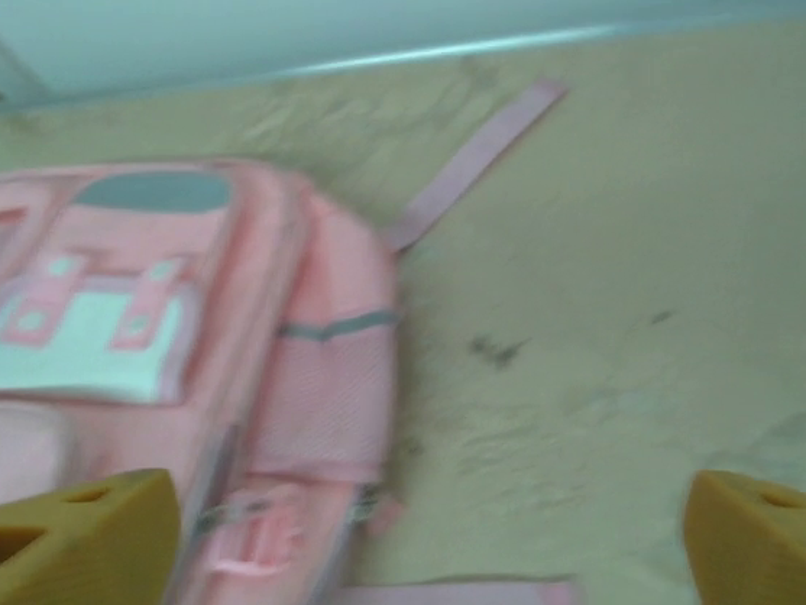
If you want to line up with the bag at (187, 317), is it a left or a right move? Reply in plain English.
Left, as far as I can tell.
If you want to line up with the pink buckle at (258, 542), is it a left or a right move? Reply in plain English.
Left, as far as I can tell.
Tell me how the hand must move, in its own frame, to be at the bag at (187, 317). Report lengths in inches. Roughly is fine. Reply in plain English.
Go 5 inches left, 3 inches down and 7 inches forward.
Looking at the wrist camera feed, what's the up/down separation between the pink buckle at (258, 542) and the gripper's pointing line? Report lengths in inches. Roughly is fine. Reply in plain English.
Moving 5 inches down aligns it.
